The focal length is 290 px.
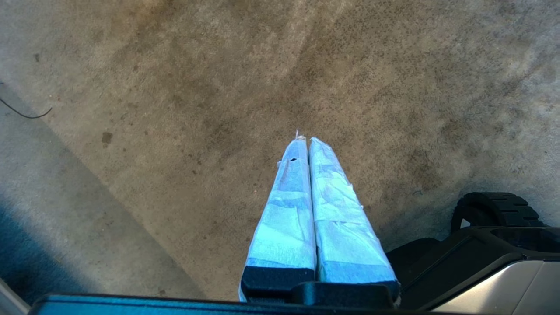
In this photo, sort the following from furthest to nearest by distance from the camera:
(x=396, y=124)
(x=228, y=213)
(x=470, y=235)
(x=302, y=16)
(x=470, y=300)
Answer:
(x=228, y=213)
(x=396, y=124)
(x=302, y=16)
(x=470, y=235)
(x=470, y=300)

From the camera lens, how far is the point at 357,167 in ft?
1.687

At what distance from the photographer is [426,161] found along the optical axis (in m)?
0.508

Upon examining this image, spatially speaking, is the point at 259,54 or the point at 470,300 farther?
the point at 259,54

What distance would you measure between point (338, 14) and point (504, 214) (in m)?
0.394

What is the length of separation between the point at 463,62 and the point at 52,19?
0.698 metres

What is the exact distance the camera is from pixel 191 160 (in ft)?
1.707

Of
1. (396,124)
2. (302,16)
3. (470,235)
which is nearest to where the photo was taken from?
(470,235)

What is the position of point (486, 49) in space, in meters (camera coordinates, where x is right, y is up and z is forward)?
(0.344, 0.186, 0.466)

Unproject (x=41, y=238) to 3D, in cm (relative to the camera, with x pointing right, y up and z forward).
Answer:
(-47.8, -15.6, 56.5)

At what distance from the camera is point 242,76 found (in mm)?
486

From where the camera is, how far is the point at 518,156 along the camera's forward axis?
501 mm

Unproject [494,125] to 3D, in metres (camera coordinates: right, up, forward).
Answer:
(0.376, 0.062, 0.491)

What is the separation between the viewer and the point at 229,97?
0.494 m

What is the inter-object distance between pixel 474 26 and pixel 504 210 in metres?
0.297

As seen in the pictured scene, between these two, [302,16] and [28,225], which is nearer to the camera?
[302,16]

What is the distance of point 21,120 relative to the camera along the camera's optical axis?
1.695 ft

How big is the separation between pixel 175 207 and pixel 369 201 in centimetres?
36.7

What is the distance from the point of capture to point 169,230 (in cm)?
55.1

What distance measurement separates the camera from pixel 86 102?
505 mm

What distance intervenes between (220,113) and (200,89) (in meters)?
0.053

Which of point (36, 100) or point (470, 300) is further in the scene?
point (36, 100)

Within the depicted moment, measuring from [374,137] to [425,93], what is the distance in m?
0.111
